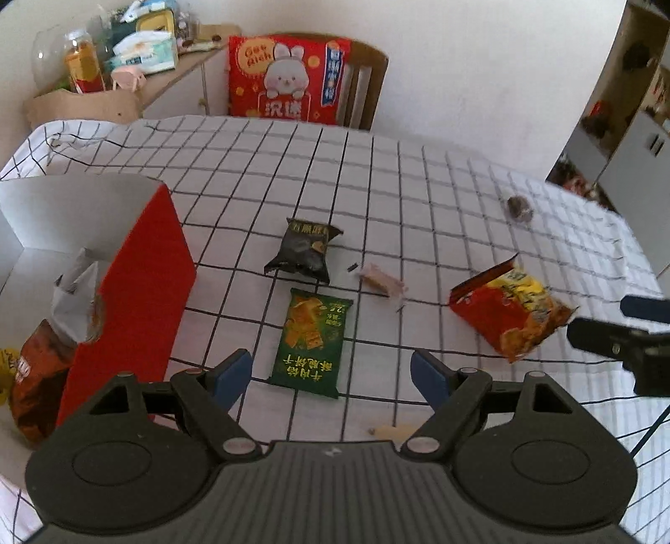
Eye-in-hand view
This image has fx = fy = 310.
Seen from the camera, the red rabbit cushion at 289,80 lies at a depth of 75.7 cm.
The red box at 137,285 appears at a camera distance of 16.9 cm.
Seen from the camera, the checked tablecloth at 419,188 lies at a depth of 37.2 cm.
Measured from the camera, the farther of the wooden chair at 377,74 and the surface at 169,318 is the wooden chair at 377,74.
Relative to the camera, the surface at 300,272 sits at a depth of 26.1 cm.
The distance from the camera to the small dark sweet at 519,208 is 35.1 cm.
